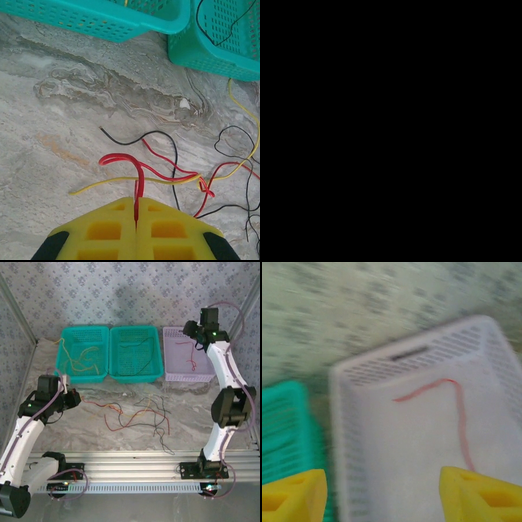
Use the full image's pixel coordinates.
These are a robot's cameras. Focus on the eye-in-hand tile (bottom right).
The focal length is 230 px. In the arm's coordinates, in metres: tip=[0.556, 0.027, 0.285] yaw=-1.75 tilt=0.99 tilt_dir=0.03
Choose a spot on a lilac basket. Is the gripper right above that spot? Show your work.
Lilac basket: at (426, 341)
Spot straight below the gripper: (441, 506)
Gap right in the picture ≈ 0.016 m, after correcting for the viewing angle (in raw pixels, the point is left of the landing spot)
Gap up in the picture ≈ 0.224 m
Picture right, in the arm's axes = (cos(yaw), sin(yaw)) = (cos(-1.75), sin(-1.75)) = (-0.178, -0.984)
Picture up, in the arm's axes = (-sin(yaw), cos(yaw)) = (0.984, -0.178)
Move = gap right * picture right + gap up * picture up = 0.016 * (-0.178, -0.984) + 0.224 * (0.984, -0.178) = (0.218, -0.056) m
Goal = tip + move = (0.556, 0.027) + (0.218, -0.056) = (0.774, -0.029) m
Distance to move = sqrt(0.218^2 + (-0.056)^2) = 0.225 m
Lined up (within 0.02 m)? 0.225 >= 0.02, so no
